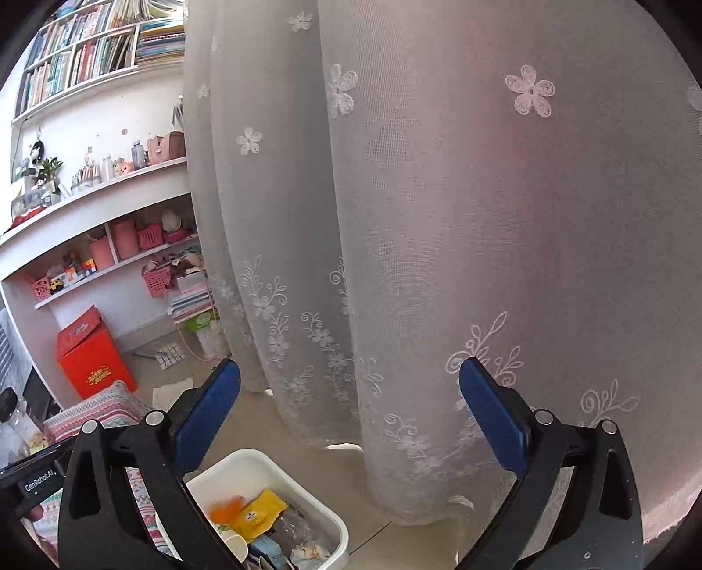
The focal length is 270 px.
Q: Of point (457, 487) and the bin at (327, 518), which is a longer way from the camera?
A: Point (457, 487).
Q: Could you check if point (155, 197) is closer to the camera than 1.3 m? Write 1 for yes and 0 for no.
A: 1
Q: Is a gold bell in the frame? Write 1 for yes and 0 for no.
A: 0
